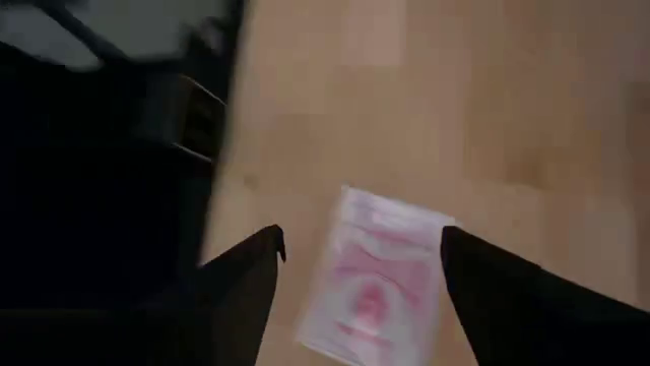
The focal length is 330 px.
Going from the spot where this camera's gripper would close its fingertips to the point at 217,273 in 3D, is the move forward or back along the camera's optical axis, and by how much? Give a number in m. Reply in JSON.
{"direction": "back", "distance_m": 0.038}

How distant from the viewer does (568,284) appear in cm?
6.8

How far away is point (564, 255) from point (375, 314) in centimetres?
10.9

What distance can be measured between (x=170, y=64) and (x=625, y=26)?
315 millimetres

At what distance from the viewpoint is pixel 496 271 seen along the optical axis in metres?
0.075

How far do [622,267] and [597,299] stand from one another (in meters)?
0.152

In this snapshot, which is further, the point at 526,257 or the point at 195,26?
the point at 195,26

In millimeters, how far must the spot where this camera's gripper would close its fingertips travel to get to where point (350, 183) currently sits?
106

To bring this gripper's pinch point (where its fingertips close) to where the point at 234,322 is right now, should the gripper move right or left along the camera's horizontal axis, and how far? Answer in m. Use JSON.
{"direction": "left", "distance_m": 0.030}

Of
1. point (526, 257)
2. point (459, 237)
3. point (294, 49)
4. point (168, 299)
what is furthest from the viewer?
point (294, 49)

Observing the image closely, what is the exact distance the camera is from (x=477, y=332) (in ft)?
0.274

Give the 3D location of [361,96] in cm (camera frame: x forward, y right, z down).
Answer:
(22.5, 2.3, -6.0)

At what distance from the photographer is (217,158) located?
0.239 meters

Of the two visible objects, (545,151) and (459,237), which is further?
(545,151)

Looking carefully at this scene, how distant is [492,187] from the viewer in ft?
0.639

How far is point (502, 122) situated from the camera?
201 mm

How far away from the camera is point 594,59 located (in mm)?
198

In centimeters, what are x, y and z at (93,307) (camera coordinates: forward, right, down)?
(23.4, -16.7, 8.8)

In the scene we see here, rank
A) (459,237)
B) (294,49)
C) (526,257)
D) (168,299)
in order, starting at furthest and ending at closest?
(294,49), (526,257), (459,237), (168,299)

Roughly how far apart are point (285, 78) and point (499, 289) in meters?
0.205

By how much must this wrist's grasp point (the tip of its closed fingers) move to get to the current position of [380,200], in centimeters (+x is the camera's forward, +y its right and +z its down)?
(9.7, 2.3, -0.8)

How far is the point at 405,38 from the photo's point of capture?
0.743 ft

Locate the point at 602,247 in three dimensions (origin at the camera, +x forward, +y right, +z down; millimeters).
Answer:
(176, 148, 34)

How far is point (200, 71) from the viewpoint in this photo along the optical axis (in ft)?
0.851

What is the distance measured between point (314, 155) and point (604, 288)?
0.586ft

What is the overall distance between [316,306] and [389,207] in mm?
75

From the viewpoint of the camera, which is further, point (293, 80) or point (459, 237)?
point (293, 80)
